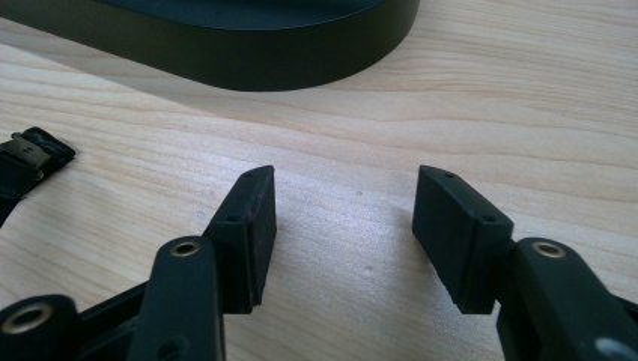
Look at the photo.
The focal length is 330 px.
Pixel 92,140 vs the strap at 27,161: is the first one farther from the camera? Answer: yes
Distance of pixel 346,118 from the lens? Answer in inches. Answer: 5 inches
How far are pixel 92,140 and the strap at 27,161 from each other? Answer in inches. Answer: 1 inch
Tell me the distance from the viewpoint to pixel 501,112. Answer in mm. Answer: 135 millimeters
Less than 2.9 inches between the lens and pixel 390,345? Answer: no
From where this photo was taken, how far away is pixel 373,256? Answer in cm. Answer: 11 centimeters
